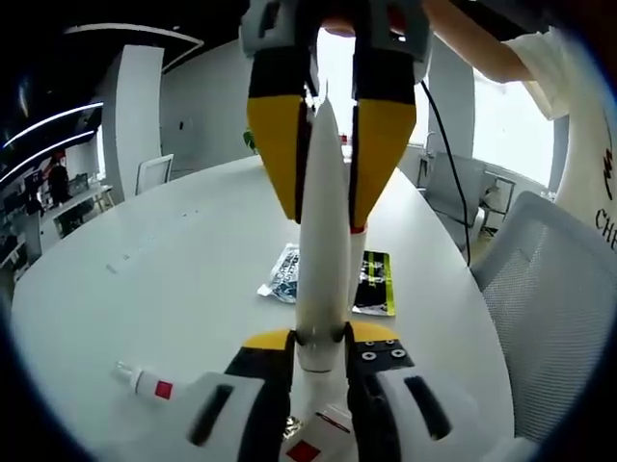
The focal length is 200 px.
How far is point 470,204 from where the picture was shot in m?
1.188

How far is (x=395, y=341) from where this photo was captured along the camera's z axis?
0.243 feet

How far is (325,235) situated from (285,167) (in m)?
0.028

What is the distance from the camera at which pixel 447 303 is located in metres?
0.200

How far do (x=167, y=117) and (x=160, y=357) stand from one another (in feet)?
12.622

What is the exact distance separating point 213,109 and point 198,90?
0.518 meters

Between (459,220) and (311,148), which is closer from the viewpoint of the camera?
(311,148)

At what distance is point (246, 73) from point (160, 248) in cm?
280.5

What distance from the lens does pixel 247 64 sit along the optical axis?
195.0 cm

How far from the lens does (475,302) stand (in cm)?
19.1

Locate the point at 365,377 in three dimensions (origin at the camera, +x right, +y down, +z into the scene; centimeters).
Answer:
(1.8, 4.9, 5.3)

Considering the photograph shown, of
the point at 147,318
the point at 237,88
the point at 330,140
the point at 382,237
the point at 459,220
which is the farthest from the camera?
the point at 237,88

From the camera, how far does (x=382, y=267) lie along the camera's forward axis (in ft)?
0.884

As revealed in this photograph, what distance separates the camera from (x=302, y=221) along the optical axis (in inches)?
3.02

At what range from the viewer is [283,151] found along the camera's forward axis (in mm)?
67

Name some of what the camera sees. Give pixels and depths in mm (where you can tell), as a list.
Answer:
- small capped tube (145, 382)
- mesh chair (549, 318)
- white table (174, 261): 274 mm

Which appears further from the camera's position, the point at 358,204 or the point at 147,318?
the point at 147,318

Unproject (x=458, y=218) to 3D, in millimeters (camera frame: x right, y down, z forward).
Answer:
(1133, -86, 1280)
